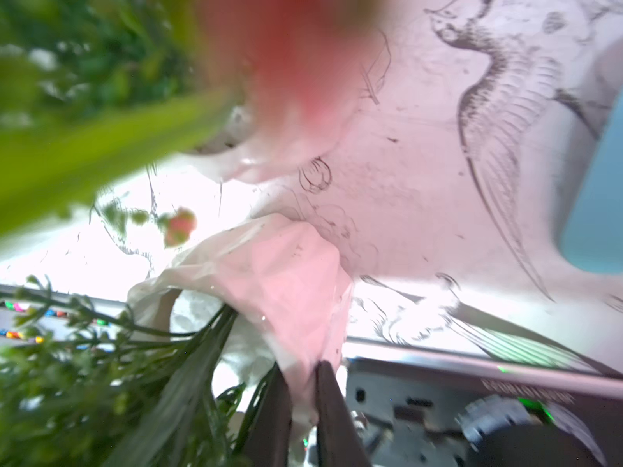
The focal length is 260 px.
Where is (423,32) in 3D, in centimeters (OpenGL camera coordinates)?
(5.4, 9.0, -12.7)

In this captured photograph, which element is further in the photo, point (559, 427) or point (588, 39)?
point (559, 427)

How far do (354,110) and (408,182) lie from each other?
46 mm

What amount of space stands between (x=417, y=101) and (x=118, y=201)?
20.4 centimetres

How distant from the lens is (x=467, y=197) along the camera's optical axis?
0.14 metres

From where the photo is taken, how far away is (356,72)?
0.14 meters

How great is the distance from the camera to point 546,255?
142mm

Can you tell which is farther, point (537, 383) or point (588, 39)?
point (537, 383)

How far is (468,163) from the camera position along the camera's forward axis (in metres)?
0.14

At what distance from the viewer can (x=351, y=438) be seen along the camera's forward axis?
0.211 feet

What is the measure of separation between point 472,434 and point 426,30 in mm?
203

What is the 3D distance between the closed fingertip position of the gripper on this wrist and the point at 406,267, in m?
0.09

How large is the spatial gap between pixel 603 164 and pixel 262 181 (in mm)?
160

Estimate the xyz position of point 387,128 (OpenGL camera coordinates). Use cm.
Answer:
(4.0, 5.2, -14.1)

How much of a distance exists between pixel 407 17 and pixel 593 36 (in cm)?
7.8

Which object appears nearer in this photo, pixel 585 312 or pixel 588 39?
pixel 588 39

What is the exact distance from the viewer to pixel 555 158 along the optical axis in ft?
0.43

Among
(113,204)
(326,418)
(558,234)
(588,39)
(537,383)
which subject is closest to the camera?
(326,418)

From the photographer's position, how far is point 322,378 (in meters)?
0.09

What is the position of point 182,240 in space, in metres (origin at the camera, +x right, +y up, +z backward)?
(-0.090, -0.004, -0.179)

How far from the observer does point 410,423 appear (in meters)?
0.17

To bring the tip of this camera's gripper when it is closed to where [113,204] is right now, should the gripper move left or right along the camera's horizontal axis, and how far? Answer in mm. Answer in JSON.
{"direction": "left", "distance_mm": 142}

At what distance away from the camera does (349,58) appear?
13.5 centimetres

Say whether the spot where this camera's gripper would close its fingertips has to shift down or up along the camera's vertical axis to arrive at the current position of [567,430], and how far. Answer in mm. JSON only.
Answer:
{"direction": "down", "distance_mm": 48}

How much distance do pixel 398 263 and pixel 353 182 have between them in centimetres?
5.2

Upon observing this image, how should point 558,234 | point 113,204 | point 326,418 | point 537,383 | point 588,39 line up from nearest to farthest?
point 326,418 < point 588,39 < point 558,234 < point 537,383 < point 113,204

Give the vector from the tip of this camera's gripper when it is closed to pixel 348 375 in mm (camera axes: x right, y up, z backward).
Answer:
(27, -38, -79)
